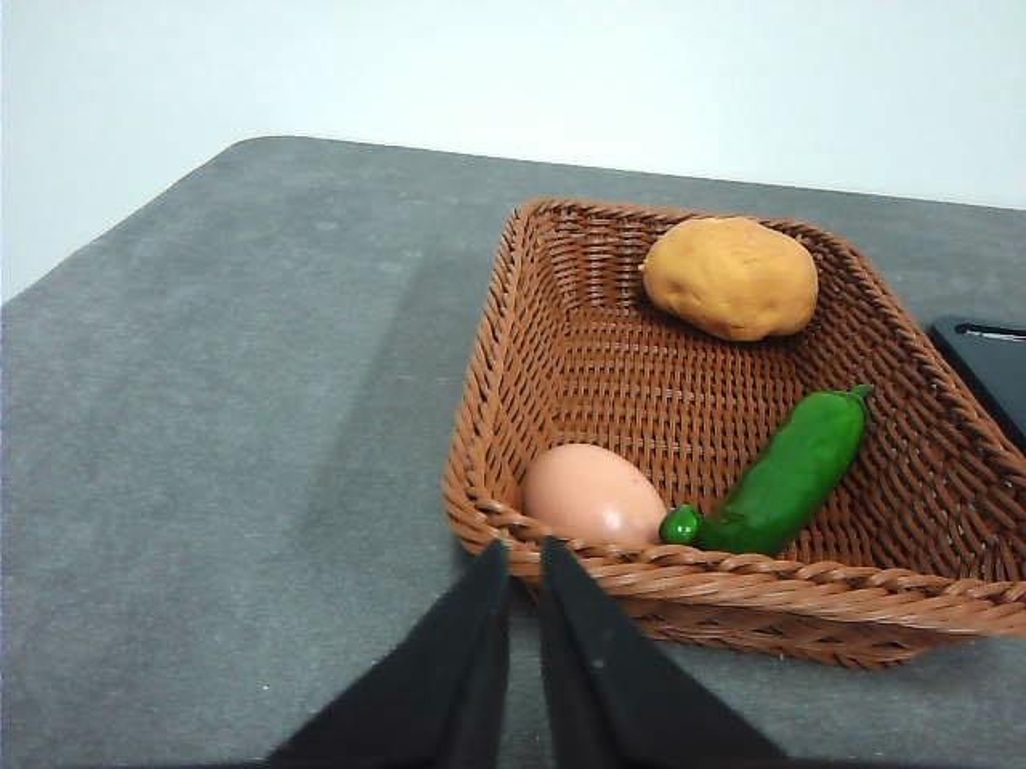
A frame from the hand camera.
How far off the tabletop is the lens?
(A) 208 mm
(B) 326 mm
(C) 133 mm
(A) 208 mm
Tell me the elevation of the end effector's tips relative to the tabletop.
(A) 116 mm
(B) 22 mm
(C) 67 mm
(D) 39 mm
(A) 116 mm
